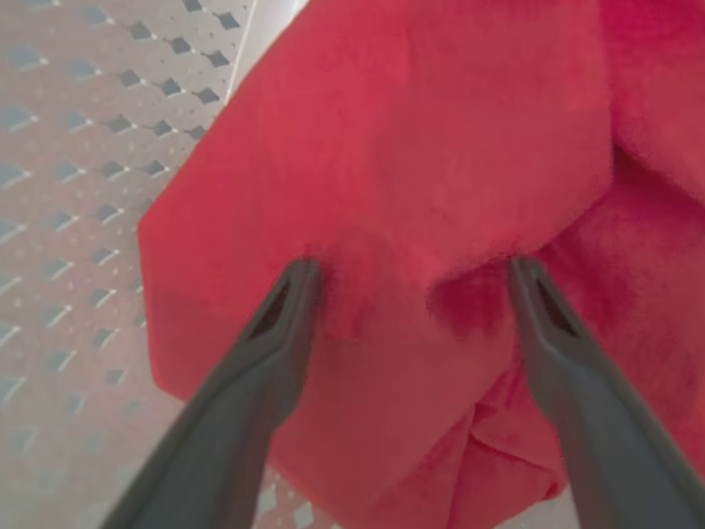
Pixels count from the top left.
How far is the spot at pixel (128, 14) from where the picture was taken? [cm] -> About 12.8 cm
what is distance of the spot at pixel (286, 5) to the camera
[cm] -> About 16.9 cm
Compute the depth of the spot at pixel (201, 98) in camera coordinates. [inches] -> About 6.4 in
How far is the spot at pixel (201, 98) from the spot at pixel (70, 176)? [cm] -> About 4.9 cm
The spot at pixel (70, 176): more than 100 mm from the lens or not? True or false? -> True
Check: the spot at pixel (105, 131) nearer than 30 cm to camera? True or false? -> True
